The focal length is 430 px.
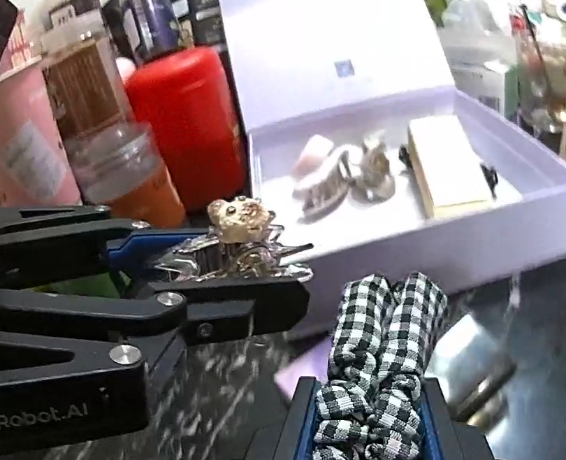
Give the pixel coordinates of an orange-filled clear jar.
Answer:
(126, 177)

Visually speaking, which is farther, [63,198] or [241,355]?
[63,198]

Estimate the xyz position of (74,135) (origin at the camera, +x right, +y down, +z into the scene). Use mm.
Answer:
(-192, -87, 352)

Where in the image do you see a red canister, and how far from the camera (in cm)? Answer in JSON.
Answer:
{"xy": [189, 114], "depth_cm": 38.6}

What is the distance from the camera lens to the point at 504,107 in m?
0.426

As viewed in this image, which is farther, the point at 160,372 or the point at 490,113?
the point at 490,113

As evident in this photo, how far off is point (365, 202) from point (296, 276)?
9.67 inches

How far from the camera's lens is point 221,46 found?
474mm

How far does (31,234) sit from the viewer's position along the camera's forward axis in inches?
5.53

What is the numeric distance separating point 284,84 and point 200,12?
0.524ft

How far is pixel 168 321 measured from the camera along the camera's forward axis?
0.345ft

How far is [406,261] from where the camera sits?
248 mm

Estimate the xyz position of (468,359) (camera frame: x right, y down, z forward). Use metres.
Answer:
(0.085, 0.060, 0.180)

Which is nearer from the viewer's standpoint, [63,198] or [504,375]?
[504,375]

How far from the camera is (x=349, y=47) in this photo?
1.387 feet

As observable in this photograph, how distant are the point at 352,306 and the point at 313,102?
1.092ft

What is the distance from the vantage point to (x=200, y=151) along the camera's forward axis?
0.406 meters

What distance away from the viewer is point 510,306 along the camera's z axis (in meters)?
0.240

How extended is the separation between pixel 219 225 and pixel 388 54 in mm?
348
